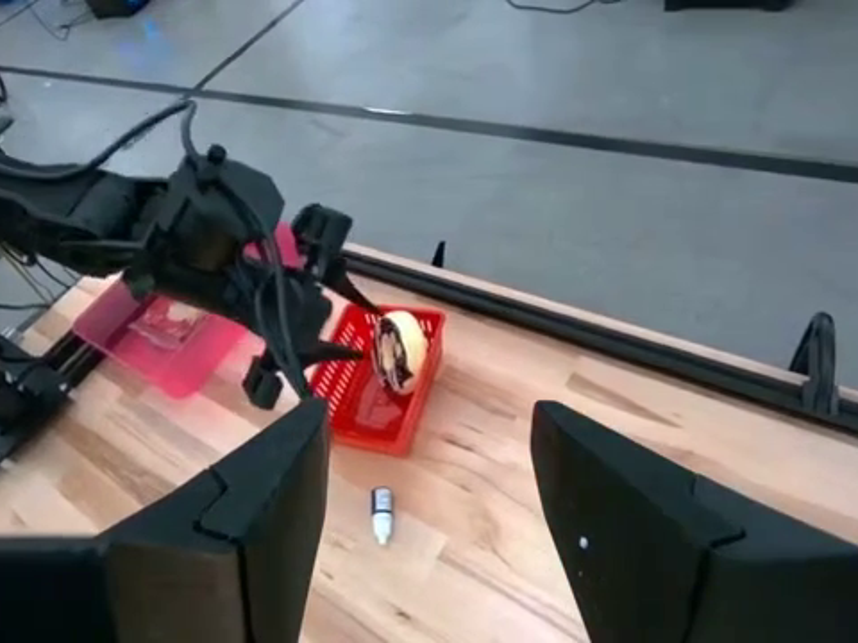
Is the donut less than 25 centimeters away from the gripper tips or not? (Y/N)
N

